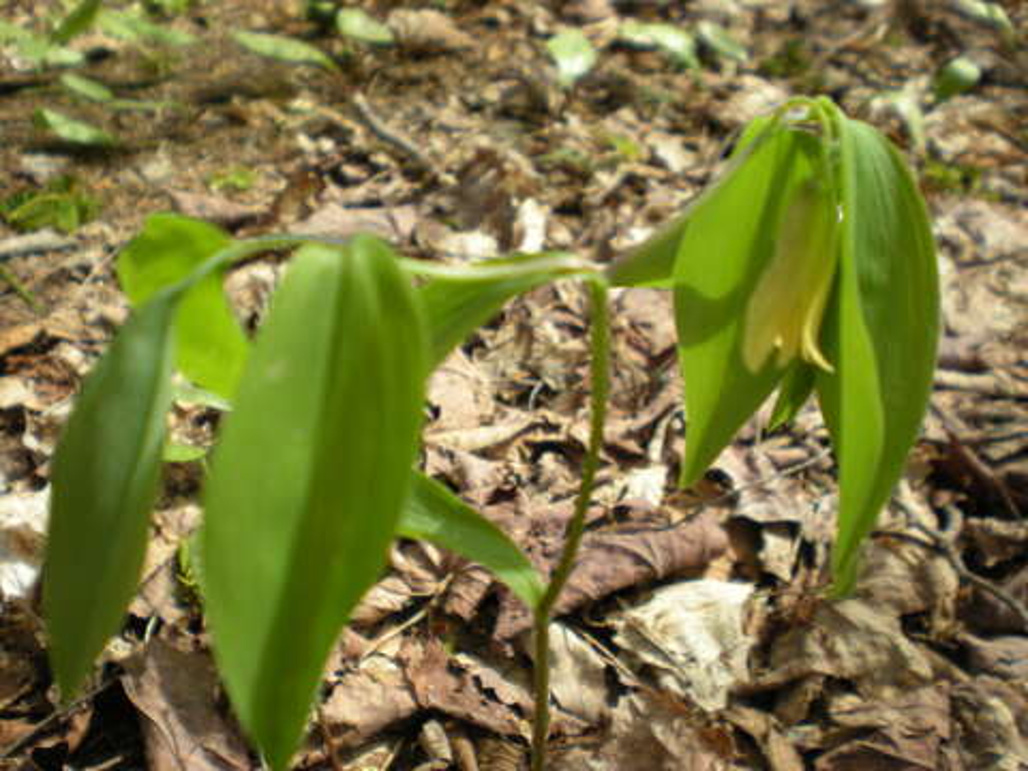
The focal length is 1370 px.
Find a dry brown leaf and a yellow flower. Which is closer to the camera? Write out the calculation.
Dry brown leaf: at (617, 564), depth ≈ 28.5 cm
Yellow flower: at (793, 285), depth ≈ 18.7 cm
Depths: 18.7 < 28.5
Closer to the camera: yellow flower
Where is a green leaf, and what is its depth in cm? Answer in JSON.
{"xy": [879, 333], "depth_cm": 18.4}
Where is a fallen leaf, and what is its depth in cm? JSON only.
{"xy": [690, 639], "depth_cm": 27.4}
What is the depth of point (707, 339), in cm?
19.9
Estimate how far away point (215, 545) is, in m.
0.153
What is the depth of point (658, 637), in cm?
27.6
